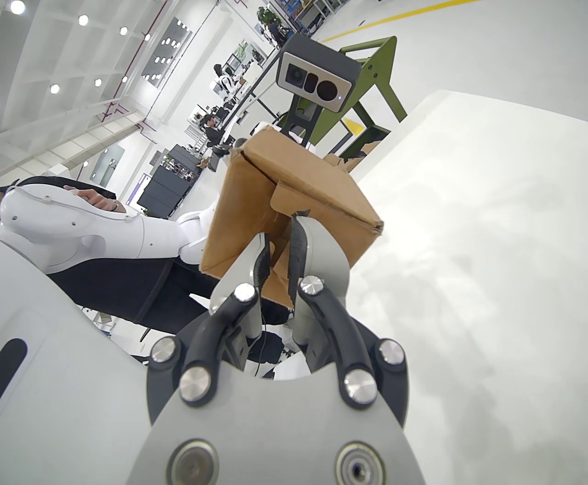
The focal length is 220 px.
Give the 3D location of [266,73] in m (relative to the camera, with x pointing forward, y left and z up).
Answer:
(1.424, 0.129, 1.059)

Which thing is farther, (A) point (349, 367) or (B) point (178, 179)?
(B) point (178, 179)

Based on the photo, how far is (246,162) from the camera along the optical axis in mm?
126

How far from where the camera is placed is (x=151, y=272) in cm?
75.2

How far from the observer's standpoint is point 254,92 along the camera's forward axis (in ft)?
4.772

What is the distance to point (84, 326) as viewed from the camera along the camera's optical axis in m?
0.262

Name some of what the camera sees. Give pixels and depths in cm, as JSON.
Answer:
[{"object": "carton", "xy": [294, 184], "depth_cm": 12.7}]

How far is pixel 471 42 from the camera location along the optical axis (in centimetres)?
142.6

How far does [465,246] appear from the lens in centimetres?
34.1

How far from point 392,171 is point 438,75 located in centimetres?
168.4

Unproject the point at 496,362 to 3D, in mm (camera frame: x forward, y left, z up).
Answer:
(250, -266, -162)

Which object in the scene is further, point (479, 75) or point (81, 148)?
point (81, 148)

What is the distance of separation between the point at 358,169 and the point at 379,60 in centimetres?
28.3

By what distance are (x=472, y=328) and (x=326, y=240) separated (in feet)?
1.090

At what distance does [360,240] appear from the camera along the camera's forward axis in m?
0.132

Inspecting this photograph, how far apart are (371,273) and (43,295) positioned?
19.92 inches

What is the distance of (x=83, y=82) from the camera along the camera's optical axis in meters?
4.326

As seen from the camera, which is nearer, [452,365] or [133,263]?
[452,365]
